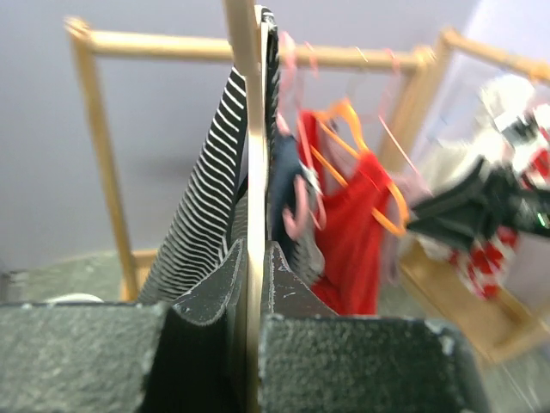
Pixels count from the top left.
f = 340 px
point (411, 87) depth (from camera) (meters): 0.60
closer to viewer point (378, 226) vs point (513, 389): point (378, 226)
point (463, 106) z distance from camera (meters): 0.89
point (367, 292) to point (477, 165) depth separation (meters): 0.18
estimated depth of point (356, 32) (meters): 0.77
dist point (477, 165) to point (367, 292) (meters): 0.29
